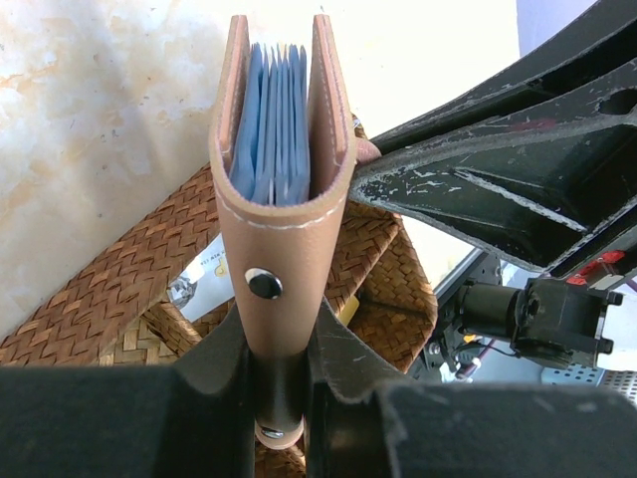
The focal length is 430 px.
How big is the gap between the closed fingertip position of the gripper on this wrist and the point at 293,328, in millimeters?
66

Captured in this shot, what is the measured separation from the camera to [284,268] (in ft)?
0.224

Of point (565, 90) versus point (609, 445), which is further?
point (565, 90)

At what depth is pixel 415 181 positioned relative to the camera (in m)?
0.150

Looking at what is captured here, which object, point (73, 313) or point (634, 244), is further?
point (73, 313)

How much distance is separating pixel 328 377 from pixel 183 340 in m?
0.152

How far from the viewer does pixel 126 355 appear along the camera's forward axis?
242 millimetres

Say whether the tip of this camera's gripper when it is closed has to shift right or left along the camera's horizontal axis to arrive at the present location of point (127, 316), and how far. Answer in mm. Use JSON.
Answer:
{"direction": "left", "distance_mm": 64}

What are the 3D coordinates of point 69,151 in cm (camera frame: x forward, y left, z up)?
(21.0, 12.8, 4.5)

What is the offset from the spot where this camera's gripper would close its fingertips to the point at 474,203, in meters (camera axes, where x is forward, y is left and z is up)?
(0.011, -0.068, 0.032)

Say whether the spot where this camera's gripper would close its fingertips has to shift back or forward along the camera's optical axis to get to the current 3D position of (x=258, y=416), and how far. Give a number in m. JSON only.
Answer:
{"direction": "back", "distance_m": 0.036}

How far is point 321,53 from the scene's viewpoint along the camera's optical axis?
92 millimetres

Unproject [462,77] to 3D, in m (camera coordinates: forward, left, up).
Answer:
(0.496, -0.160, 0.182)

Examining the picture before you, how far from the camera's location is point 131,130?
0.762ft

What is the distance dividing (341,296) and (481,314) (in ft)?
0.965

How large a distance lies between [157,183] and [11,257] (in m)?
0.085

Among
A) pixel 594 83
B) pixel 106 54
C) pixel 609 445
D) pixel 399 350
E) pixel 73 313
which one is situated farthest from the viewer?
pixel 399 350

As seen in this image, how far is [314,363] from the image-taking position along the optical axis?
8.5cm

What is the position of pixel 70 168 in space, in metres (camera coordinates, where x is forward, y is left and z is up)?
(0.211, 0.128, 0.036)

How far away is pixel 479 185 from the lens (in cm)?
15.3

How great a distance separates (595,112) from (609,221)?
1.59 inches

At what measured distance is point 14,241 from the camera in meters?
0.196

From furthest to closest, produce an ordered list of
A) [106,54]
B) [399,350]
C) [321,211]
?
[399,350]
[106,54]
[321,211]

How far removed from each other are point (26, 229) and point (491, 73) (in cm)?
53.4

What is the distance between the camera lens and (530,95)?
0.466 ft

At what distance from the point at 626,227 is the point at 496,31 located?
1.603ft

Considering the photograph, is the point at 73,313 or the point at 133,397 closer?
the point at 133,397
